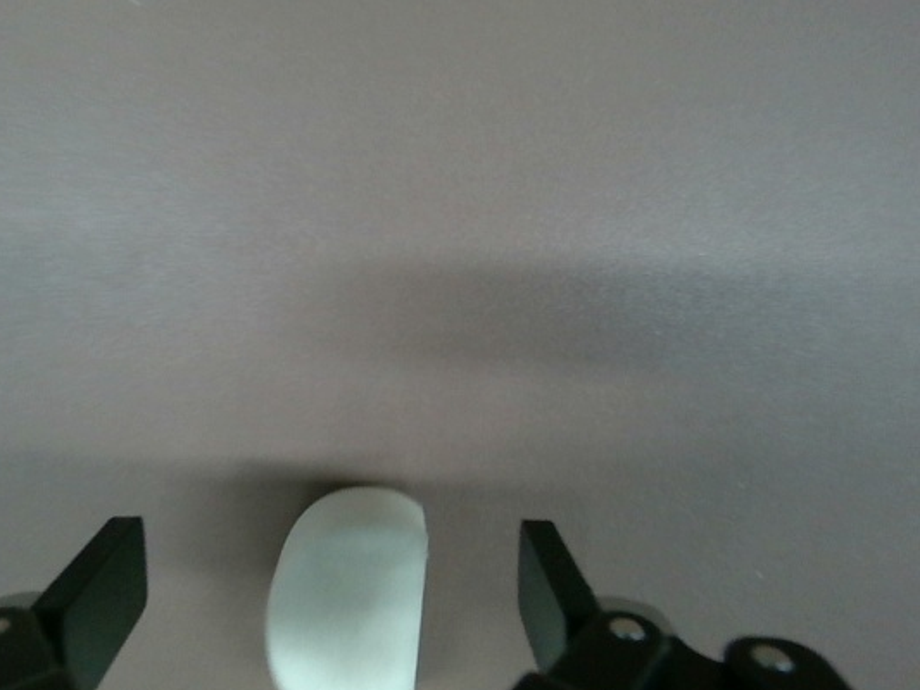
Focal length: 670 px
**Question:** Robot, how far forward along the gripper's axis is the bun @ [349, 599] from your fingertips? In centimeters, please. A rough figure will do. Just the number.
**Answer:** 1

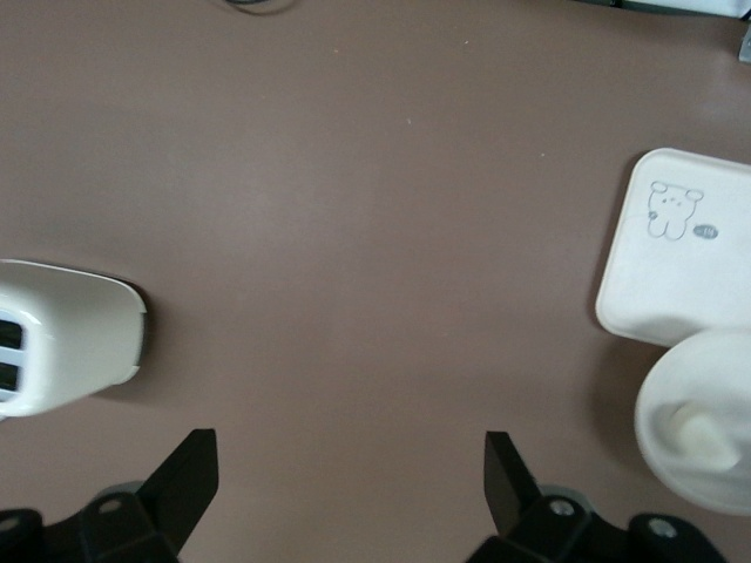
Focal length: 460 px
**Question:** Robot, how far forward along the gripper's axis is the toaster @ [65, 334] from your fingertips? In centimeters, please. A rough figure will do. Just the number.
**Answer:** 28

